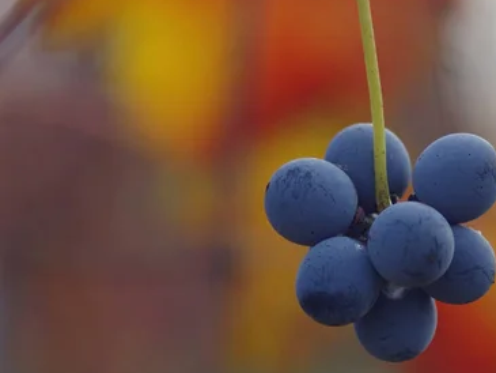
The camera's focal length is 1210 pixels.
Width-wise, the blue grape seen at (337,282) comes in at 13 mm.
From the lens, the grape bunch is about 169 mm away.
